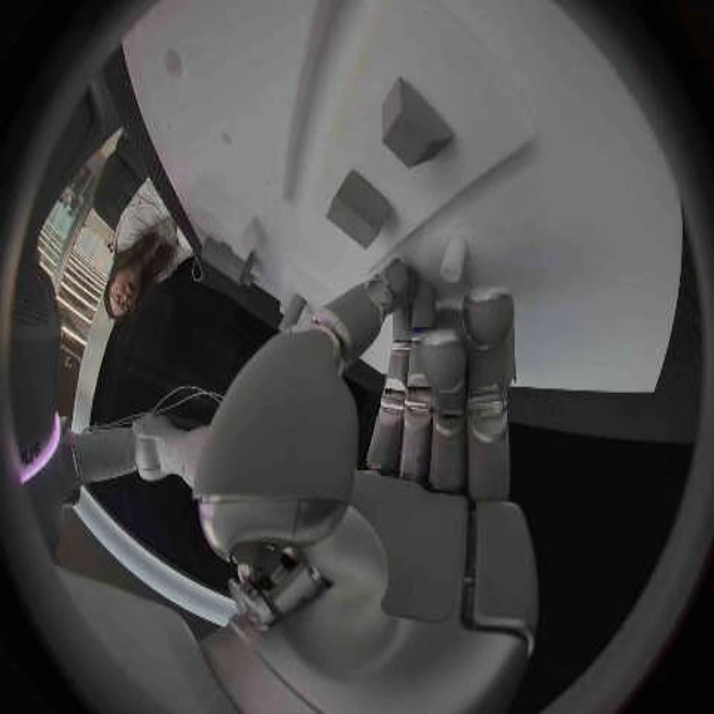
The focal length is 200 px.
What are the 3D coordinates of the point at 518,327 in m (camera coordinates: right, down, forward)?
(0.100, -0.015, 0.104)

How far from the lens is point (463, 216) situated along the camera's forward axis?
0.07 m

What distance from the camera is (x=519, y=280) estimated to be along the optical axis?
77 millimetres

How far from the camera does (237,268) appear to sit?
0.19 metres

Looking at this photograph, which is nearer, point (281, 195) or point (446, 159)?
point (446, 159)

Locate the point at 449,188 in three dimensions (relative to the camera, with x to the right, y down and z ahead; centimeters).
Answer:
(3.1, -4.7, 5.7)

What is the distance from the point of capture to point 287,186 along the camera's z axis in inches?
3.61

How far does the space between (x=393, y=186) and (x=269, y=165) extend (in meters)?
0.07

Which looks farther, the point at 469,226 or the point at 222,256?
the point at 222,256

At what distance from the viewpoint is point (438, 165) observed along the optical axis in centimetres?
5.3

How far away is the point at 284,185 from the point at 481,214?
0.10 m

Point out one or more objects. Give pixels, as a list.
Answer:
- board (565,223)

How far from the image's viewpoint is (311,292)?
19.2 centimetres

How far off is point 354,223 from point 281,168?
0.05 meters

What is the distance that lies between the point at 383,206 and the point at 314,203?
0.156ft

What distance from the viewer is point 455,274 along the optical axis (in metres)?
0.08

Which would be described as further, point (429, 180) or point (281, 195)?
point (281, 195)

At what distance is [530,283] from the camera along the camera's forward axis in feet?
0.24
